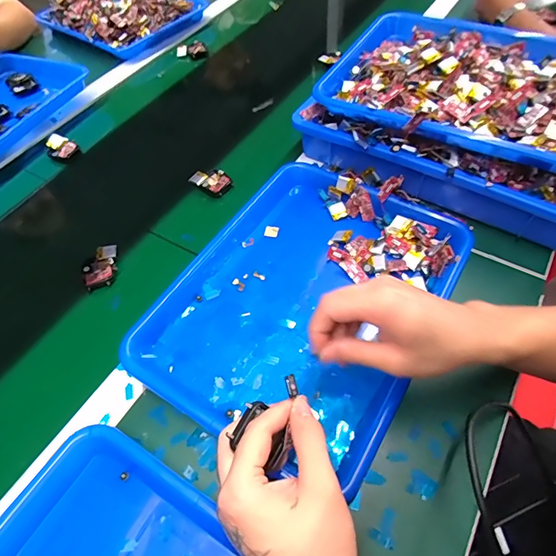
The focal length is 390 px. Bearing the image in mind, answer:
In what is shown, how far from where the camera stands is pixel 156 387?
354 millimetres

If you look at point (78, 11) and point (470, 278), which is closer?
point (470, 278)

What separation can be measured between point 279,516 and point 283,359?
175 millimetres

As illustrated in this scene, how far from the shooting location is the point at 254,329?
0.40 meters

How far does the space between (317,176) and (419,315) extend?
0.918 feet

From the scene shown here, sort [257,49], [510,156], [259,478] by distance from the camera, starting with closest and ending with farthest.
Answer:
[259,478] → [510,156] → [257,49]

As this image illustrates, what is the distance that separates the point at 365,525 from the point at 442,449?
91 millimetres

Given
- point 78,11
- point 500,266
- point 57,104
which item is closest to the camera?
point 500,266

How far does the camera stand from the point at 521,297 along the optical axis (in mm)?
443

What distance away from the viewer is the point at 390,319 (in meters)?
0.28

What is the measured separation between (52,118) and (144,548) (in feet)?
2.11

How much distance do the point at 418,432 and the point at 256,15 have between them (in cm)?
105.1

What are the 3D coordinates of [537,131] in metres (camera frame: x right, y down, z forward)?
(0.272, -0.154, 0.412)

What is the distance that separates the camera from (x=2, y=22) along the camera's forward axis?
752 mm

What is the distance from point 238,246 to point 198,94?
120.7 centimetres

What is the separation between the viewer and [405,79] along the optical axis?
0.48 metres

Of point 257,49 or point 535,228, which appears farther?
point 257,49

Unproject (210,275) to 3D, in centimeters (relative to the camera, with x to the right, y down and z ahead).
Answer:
(-7.7, -0.2, 44.2)

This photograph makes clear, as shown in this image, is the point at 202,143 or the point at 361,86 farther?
the point at 202,143

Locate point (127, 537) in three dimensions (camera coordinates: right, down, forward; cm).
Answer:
(-11.9, 20.5, 31.0)

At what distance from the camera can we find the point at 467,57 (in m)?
0.45

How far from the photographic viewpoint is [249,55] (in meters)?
1.33

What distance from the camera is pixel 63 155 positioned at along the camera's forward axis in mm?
591
